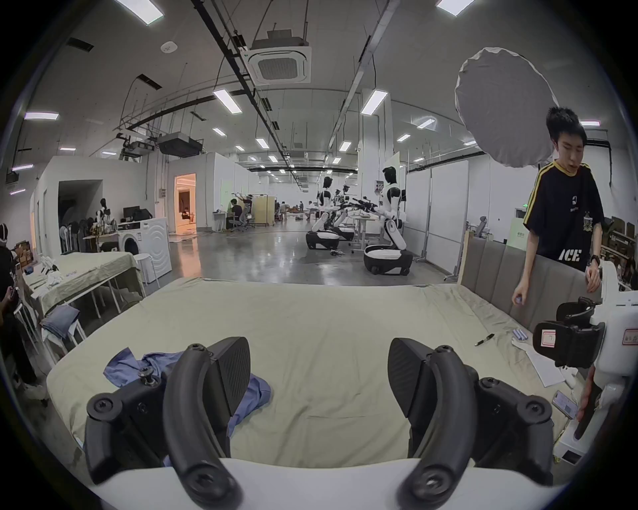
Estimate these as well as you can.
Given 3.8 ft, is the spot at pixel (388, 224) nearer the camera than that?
no
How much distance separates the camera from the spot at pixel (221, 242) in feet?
16 ft
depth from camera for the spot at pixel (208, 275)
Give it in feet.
8 ft
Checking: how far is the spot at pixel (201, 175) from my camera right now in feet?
19 ft
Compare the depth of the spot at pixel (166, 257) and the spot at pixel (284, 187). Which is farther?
the spot at pixel (284, 187)
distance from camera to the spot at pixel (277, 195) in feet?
26 ft
